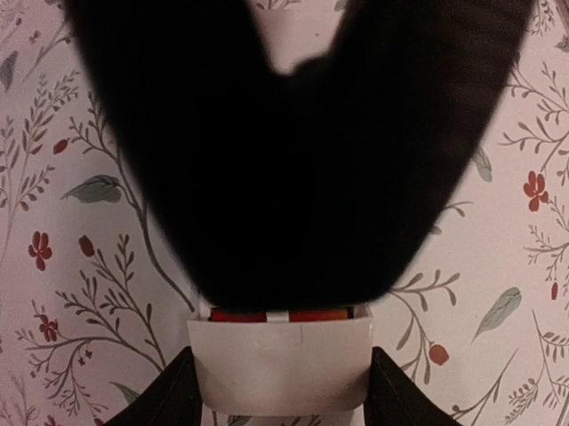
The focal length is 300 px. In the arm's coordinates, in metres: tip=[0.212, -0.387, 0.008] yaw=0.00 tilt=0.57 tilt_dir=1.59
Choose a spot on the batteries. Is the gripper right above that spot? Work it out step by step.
Batteries: pixel (277, 314)
Spot straight below the gripper: (282, 365)
Error right in the image ≈ -0.001 m
Error up in the image ≈ 0.020 m
Image right, in the arm's axes = (cos(yaw), sin(yaw)) = (cos(0.00), sin(0.00)) = (1.000, 0.000)
Image up, in the arm's axes = (-sin(yaw), cos(yaw)) = (0.000, 1.000)
Move = error right * image right + error up * image up = -0.001 * (1.000, 0.000) + 0.020 * (0.000, 1.000) = (-0.001, 0.020) m
Target = tip + move = (0.212, -0.387) + (-0.001, 0.020) = (0.211, -0.367) m
Length of the move = sqrt((-0.001)^2 + 0.020^2) = 0.02002 m
Lined up (within 0.02 m)? 0.02002 >= 0.02, so no
